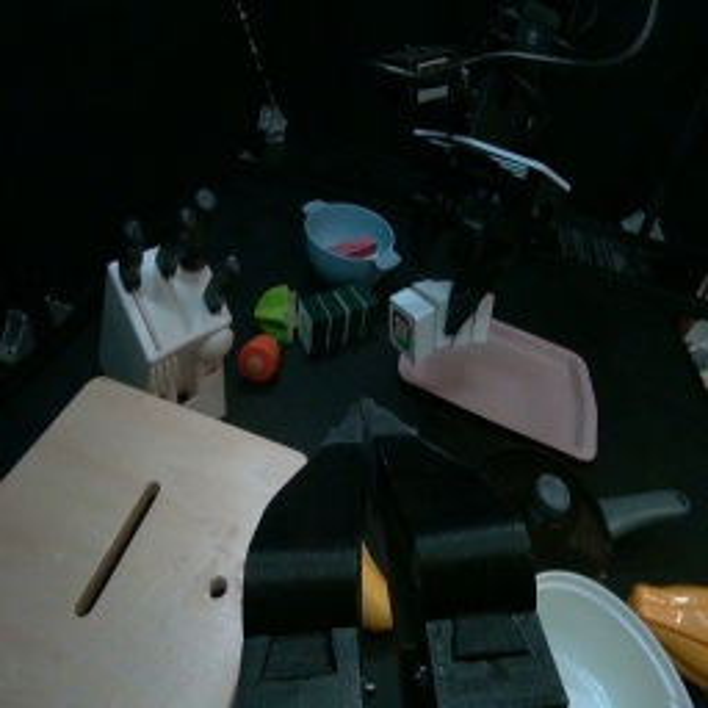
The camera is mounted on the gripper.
### Identify whichever of pixel 446,67 and pixel 673,253 lies farther from the camera.
pixel 673,253

### Can you estimate how far pixel 673,253 is from pixel 568,164 in metres? No need to be exact. Just the number.
0.23

### I'm trying to tell which is farther from the camera, pixel 418,37 or pixel 449,139.
pixel 418,37

### Report the point-to-point distance between pixel 662,34 and pixel 582,551. (Unit: metres) No need to be exact. Just the number.
0.67

